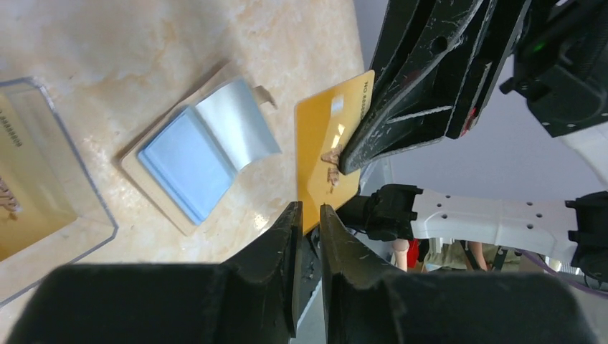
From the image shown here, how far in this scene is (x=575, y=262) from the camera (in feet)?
1.207

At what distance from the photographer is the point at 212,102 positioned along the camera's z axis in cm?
30.2

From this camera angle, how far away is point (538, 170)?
0.652 m

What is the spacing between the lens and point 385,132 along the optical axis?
0.585ft

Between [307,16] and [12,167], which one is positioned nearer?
[12,167]

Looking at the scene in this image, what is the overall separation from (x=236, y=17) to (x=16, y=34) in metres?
0.200

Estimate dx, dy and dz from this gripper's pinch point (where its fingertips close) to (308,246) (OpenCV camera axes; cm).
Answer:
(-0.1, 10.0, 35.0)

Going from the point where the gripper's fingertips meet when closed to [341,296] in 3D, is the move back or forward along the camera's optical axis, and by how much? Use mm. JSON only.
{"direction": "back", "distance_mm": 95}

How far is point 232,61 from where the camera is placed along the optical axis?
1.109 feet

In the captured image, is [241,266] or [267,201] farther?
[267,201]

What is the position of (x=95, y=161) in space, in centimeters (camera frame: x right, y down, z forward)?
(-15.9, -0.8, 22.8)

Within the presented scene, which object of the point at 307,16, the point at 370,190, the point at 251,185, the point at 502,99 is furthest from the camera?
the point at 370,190

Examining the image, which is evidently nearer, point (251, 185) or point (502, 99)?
point (251, 185)

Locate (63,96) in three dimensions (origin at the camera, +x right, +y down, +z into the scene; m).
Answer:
(-0.167, -0.051, 0.208)

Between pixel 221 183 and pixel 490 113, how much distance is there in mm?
583

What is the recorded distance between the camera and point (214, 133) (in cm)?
31.0

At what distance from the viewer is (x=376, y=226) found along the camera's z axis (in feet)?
1.625

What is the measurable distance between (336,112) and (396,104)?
0.137 ft

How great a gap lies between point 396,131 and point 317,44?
0.351 m

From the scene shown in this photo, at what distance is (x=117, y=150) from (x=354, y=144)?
19.0 cm

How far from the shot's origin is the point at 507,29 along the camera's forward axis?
16.8cm

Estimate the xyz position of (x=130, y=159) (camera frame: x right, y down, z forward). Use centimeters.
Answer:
(-14.4, -1.0, 24.8)

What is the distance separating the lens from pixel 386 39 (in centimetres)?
17.2

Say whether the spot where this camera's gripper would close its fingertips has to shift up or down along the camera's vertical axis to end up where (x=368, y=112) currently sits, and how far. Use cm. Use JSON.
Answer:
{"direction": "up", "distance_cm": 5.2}

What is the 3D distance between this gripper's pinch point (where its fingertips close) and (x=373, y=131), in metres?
0.058

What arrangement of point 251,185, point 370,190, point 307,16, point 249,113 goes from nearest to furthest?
point 249,113
point 251,185
point 307,16
point 370,190

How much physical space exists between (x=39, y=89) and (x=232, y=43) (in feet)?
0.615
